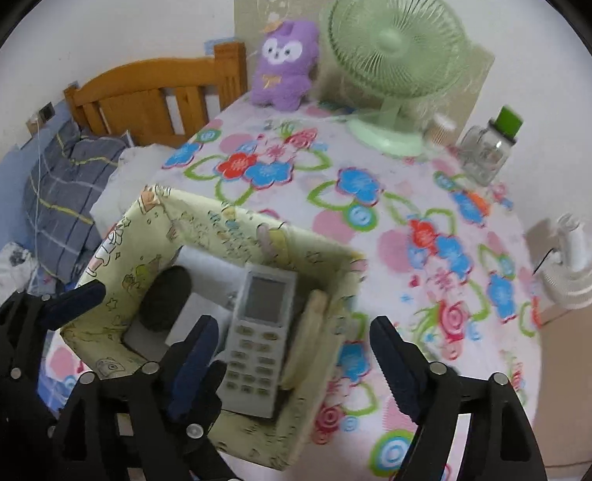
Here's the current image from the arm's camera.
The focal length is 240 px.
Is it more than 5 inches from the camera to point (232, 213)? yes
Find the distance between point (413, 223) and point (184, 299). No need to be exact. ~12 inches
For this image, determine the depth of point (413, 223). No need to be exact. ~12 inches
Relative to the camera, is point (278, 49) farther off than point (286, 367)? yes
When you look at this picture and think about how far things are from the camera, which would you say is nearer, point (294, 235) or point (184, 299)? point (294, 235)
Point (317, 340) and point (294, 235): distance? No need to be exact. ~3 inches
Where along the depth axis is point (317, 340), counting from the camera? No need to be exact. ~6 inches
